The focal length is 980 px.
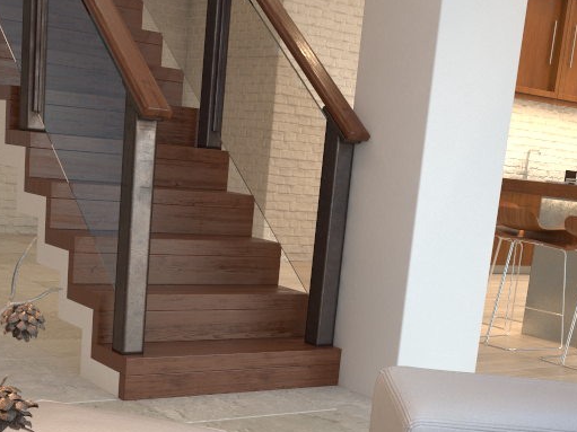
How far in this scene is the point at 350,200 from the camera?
4109 mm

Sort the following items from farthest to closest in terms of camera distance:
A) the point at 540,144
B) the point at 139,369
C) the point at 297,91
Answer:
the point at 540,144
the point at 297,91
the point at 139,369

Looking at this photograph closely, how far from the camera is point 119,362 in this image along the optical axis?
3.57 meters

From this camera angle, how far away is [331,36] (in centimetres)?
882

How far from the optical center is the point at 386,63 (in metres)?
3.97

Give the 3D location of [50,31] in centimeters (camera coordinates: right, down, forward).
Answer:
(-98, -74, 424)

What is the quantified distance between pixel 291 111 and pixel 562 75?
6.20 meters

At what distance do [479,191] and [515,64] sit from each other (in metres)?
0.50

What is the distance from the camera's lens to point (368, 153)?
13.2 ft

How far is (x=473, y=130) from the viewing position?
3.91m

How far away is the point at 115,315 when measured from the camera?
362cm

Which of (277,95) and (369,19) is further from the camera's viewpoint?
(277,95)

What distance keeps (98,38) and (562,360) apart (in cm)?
281

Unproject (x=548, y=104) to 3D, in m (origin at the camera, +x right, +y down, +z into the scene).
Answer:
(2.69, -1.13, 10.52)

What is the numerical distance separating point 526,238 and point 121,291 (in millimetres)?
2666

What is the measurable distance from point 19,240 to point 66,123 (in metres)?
4.62

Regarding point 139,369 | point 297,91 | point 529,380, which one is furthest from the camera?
point 297,91

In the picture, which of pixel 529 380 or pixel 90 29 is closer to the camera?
pixel 529 380

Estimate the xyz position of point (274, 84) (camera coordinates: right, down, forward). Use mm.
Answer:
(-59, -566, 4484)

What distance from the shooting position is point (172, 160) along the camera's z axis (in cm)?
469

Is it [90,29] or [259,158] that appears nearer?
[90,29]

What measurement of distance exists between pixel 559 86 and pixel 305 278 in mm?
6395

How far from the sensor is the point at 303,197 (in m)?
4.28
